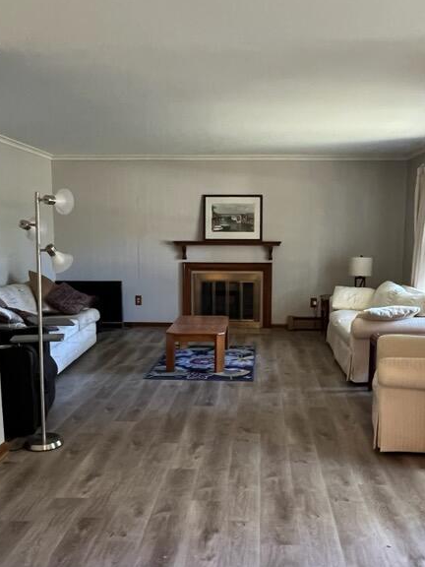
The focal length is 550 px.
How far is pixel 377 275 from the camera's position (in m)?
7.58

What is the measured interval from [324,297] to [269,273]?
82cm

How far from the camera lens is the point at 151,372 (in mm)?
5350

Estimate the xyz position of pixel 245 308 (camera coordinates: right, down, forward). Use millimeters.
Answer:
(464, 354, 7722)

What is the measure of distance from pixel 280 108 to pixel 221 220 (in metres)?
3.11

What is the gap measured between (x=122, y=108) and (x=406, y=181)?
4285 mm

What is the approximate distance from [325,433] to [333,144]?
12.5 ft

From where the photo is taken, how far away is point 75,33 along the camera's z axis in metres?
2.94

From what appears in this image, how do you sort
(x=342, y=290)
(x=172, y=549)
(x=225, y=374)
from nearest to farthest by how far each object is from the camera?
(x=172, y=549) → (x=225, y=374) → (x=342, y=290)

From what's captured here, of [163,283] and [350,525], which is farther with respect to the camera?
[163,283]

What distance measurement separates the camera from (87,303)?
6.77m

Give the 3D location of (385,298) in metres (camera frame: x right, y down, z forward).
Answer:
(1.86, 0.17, 5.89)

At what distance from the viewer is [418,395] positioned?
3.31 meters

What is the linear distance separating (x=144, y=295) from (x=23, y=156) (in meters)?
2.36

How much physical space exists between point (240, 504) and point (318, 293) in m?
5.13

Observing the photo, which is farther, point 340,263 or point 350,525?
point 340,263

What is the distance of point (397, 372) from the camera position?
3.30 metres

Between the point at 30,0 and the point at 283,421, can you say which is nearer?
the point at 30,0

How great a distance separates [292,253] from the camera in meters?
7.62

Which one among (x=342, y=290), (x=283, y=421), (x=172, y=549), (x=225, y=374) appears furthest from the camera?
(x=342, y=290)

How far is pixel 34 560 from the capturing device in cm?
230

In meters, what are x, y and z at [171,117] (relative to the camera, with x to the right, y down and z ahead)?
(-0.36, -1.47, 5.01)

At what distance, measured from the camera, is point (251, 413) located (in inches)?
163
